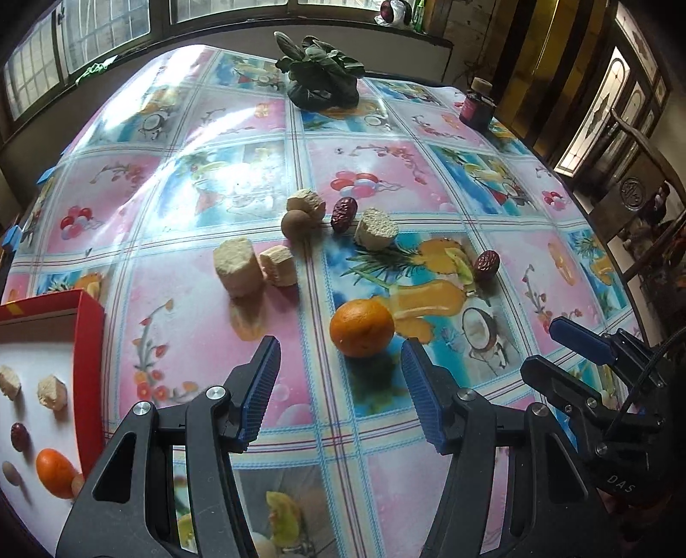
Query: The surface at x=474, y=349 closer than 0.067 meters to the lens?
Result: No.
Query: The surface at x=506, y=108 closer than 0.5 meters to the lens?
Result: No.
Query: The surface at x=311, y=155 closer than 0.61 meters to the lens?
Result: Yes.
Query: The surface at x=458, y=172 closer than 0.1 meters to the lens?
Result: No.
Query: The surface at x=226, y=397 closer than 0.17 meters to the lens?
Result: Yes.
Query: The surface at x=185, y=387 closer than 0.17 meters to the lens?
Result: Yes.
